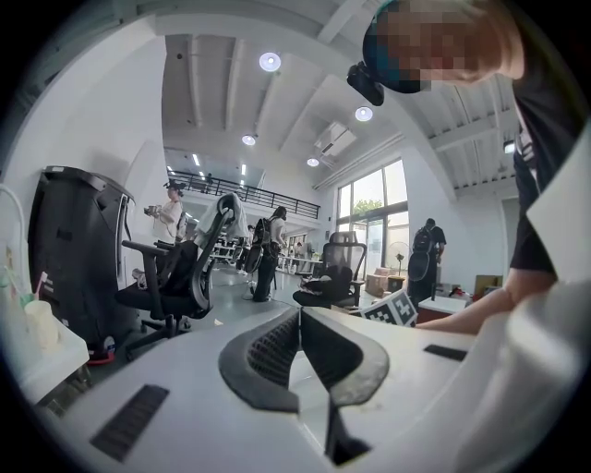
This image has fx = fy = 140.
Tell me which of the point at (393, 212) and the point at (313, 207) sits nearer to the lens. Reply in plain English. The point at (393, 212) is closer.
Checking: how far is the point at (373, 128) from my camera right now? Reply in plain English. The depth is 12.5 feet.
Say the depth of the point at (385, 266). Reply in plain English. It's roughly 12.8 feet from the lens.
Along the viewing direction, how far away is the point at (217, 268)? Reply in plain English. Close to 13.4 feet.
